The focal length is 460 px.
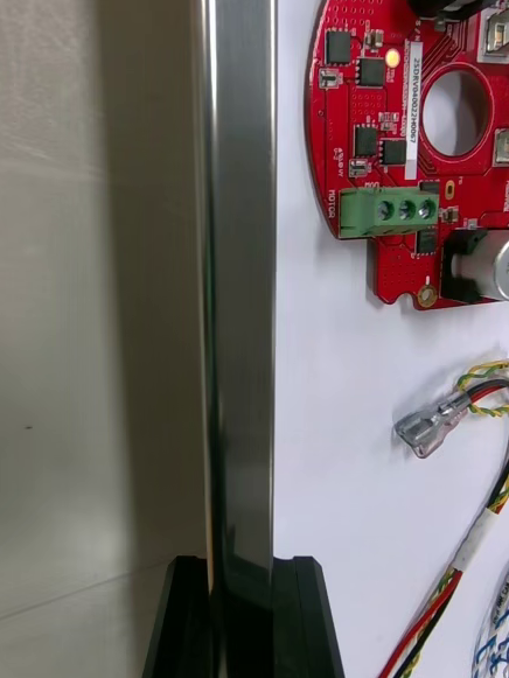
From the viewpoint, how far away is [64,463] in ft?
0.321

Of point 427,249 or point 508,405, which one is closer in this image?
point 427,249

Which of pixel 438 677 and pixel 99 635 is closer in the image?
pixel 99 635

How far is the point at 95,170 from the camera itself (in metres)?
0.088

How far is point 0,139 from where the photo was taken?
79mm

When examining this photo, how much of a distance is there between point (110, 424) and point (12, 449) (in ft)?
0.065

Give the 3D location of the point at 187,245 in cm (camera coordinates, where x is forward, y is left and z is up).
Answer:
(10.0, 1.5, 2.0)

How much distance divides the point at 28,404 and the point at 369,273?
95 mm

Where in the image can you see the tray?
[239, 266]

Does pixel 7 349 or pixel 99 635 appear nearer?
pixel 7 349

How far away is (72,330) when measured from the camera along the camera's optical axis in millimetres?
93

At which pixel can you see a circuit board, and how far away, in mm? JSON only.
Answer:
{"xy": [379, 149], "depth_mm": 119}

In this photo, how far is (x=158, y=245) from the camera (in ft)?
0.318

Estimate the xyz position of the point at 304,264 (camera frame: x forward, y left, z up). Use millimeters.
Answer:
(124, -13, 20)

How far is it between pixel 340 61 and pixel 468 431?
0.433 feet

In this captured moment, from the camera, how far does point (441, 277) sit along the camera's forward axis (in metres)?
0.141

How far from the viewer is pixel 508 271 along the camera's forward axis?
0.410ft

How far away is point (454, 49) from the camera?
0.120 meters
